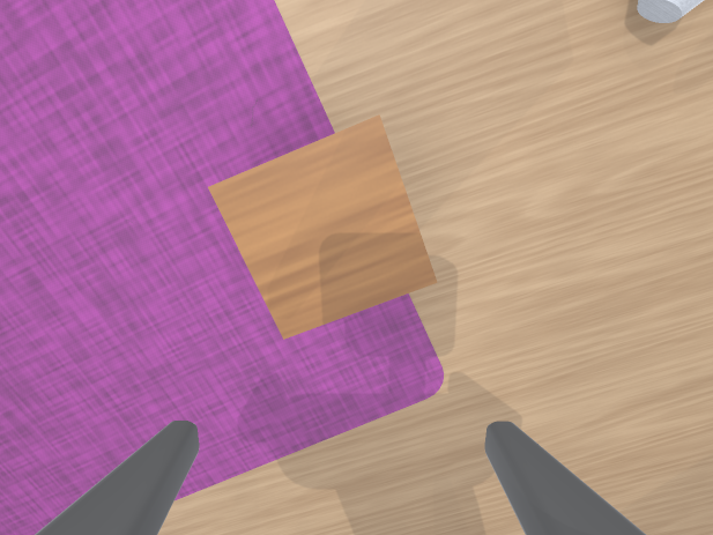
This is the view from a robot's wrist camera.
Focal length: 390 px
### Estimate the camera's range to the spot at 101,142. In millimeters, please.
It's 132mm away.

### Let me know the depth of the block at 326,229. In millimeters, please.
99mm.

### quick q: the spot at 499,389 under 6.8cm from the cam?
no

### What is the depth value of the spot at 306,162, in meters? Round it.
About 0.09m.

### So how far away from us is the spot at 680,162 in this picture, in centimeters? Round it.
Maybe 14cm.

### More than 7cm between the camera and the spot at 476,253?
yes

